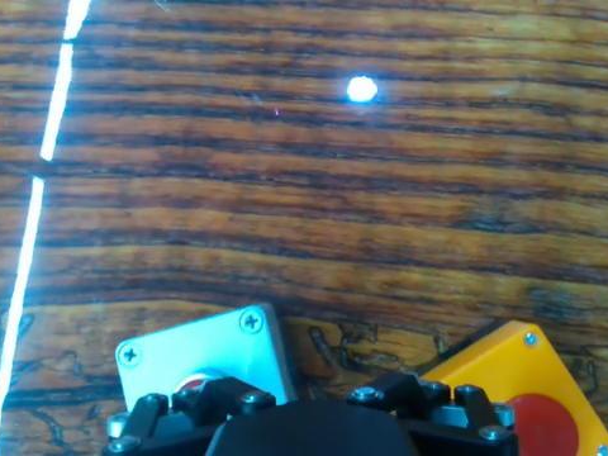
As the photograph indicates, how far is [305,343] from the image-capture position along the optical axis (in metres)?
0.354

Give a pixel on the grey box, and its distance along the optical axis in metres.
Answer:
(205, 355), 0.275 metres

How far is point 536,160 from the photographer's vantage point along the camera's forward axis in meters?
0.359

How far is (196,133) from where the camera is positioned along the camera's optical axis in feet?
1.222

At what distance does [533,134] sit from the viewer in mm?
361

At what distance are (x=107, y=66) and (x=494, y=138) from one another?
256 mm

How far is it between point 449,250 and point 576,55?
5.99 inches

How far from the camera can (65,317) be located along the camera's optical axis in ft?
1.194

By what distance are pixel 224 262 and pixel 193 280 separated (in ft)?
0.074

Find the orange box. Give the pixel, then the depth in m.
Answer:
[519,380], 0.283 m

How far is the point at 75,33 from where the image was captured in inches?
15.13

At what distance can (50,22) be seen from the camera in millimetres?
386

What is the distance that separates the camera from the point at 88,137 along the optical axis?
376mm

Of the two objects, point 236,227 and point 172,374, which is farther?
point 236,227

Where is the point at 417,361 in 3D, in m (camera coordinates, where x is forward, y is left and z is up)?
(0.349, -0.069, -0.082)

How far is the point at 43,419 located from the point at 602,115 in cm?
39.7

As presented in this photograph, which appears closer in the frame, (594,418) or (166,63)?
(594,418)

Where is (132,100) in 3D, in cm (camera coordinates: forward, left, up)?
(37.7, 11.2, 8.3)

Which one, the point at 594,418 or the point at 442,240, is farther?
the point at 442,240
